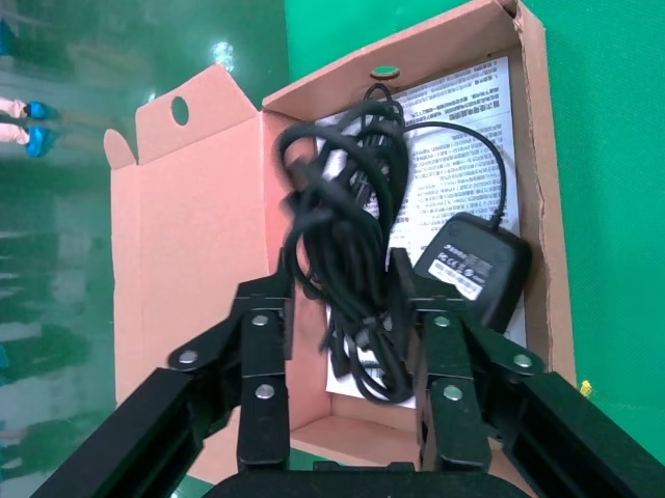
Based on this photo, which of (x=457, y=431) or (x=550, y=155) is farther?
(x=550, y=155)

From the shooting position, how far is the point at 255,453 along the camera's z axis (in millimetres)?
79

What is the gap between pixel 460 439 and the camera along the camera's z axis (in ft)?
0.280

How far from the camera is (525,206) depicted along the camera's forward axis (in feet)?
0.812

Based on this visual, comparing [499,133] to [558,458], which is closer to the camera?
[558,458]

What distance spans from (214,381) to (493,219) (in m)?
0.194

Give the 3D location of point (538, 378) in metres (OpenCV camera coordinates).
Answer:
(0.047, 0.029, 0.104)

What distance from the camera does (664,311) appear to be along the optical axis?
0.687ft

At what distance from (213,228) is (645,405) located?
1.057 ft

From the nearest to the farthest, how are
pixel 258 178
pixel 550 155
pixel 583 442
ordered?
pixel 583 442
pixel 550 155
pixel 258 178

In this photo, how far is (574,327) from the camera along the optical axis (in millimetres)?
233

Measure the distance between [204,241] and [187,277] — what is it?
43mm

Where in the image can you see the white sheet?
[459,140]

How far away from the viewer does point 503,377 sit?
108 mm

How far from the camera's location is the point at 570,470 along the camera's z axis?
0.293 ft

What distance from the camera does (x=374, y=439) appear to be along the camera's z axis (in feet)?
0.965

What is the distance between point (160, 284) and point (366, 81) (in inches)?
11.38

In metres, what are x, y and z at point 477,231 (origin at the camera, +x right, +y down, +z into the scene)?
(0.078, -0.009, 0.246)

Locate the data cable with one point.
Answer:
(348, 249)
